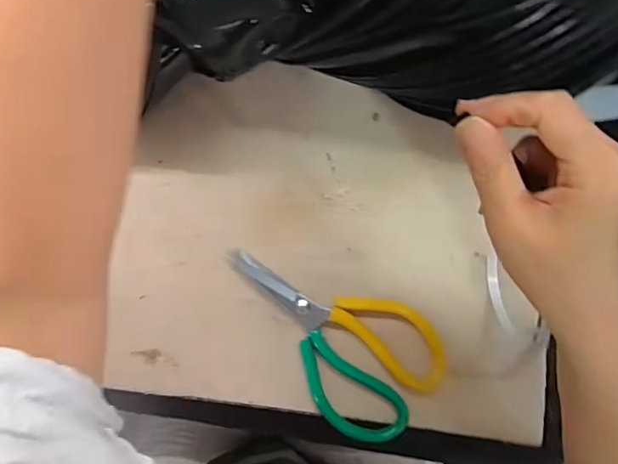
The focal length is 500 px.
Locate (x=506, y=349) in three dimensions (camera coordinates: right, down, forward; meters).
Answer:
(0.159, 0.096, 0.429)

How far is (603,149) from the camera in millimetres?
233

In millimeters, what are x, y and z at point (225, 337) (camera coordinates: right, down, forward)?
(-71, 87, 411)

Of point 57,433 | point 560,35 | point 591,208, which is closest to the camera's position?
point 57,433

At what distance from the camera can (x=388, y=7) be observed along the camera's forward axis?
368 mm

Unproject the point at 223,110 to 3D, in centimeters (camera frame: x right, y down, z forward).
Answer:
(-7.7, -10.6, 43.1)

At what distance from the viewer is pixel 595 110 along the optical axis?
54.2 cm

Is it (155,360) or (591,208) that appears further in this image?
(155,360)

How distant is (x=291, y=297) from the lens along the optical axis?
41.3cm

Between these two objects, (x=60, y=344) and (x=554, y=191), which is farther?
(x=554, y=191)

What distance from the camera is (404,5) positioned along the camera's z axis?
0.369 metres

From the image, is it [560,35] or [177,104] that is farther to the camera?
[177,104]

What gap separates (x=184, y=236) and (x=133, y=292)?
0.202 feet

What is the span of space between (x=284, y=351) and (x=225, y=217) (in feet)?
0.393

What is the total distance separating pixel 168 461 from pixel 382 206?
32.0cm

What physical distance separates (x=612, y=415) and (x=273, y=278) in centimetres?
24.0

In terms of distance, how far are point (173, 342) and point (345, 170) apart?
206mm

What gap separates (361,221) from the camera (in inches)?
17.00

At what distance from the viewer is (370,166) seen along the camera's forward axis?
17.53 inches

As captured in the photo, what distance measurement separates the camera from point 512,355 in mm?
428

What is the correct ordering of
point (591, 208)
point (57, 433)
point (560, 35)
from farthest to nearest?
point (560, 35)
point (591, 208)
point (57, 433)

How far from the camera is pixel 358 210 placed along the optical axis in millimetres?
435

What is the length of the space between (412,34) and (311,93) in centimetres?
10.2
